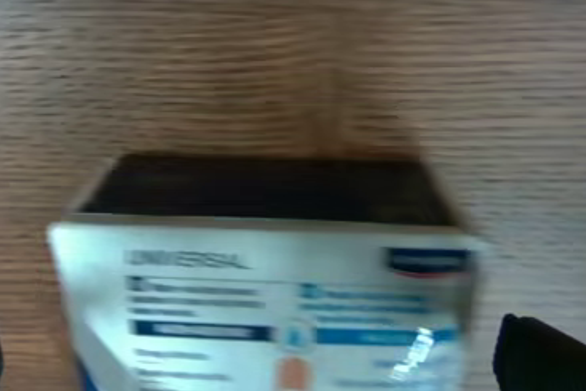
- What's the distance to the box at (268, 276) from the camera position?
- about 9.6 cm
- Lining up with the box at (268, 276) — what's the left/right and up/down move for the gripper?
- right by 0.1 cm, up by 1.0 cm
